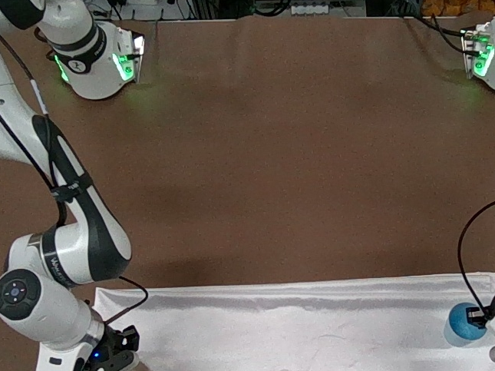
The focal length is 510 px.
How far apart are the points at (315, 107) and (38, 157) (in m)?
0.713
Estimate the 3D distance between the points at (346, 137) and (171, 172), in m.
0.427
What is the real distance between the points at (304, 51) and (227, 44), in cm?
20.4
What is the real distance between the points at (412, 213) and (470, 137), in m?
0.246
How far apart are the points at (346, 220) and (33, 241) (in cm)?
64.1
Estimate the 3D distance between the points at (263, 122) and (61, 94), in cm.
53.0
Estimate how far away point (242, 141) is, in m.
1.224
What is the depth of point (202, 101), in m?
1.273
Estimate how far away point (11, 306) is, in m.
0.670
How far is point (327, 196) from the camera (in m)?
1.168
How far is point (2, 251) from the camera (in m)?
1.147
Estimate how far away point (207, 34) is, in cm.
134.3
